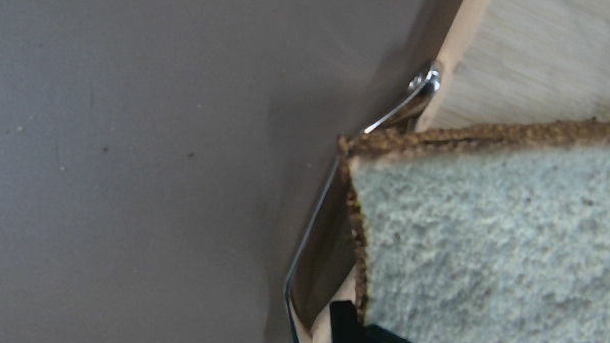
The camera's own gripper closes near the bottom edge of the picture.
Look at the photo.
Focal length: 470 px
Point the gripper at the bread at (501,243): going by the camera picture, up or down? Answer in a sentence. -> Move up in the image.
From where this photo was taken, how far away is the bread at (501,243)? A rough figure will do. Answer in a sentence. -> It's 135 mm away.
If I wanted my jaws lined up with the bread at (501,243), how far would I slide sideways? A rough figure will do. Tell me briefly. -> Best guess: 40 mm right.
